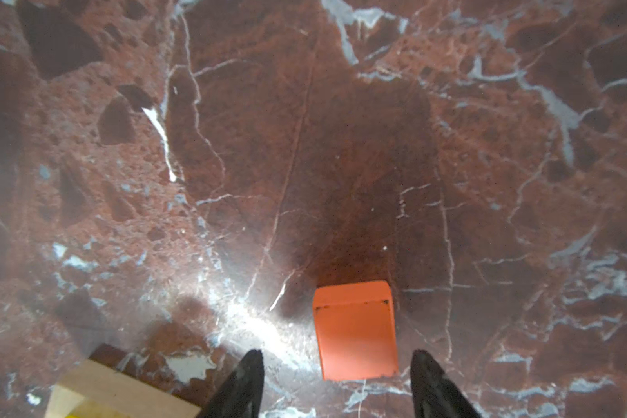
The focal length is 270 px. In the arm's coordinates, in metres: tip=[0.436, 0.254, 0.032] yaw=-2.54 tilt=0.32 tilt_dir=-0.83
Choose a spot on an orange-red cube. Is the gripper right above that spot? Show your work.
Orange-red cube: at (354, 324)
Where the gripper would land: (331, 353)
Error right in the picture ~ 0.009 m
Error up in the picture ~ 0.011 m
Picture right, in the arm's axes = (cos(yaw), sin(yaw)) = (cos(-2.54), sin(-2.54)) = (-0.824, -0.566)
Picture up, in the arm's axes = (-sin(yaw), cos(yaw)) = (0.566, -0.824)
Move = error right * picture right + error up * picture up = 0.009 * (-0.824, -0.566) + 0.011 * (0.566, -0.824) = (-0.001, -0.014) m
Goal = tip + move = (0.436, 0.254) + (-0.001, -0.014) = (0.435, 0.240) m
Length of the move = sqrt((-0.001)**2 + (-0.014)**2) = 0.014 m
Lined up (within 0.02 m)? 0.014 < 0.02, so yes
